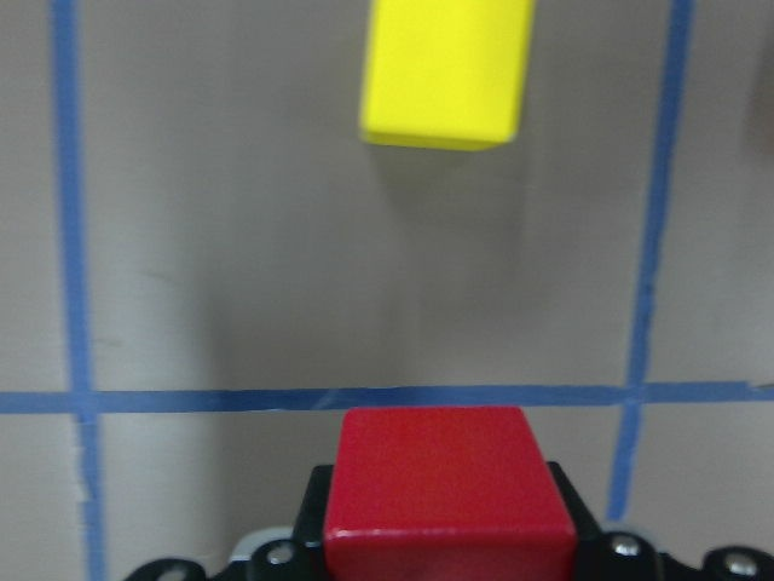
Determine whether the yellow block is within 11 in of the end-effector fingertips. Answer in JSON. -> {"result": true}
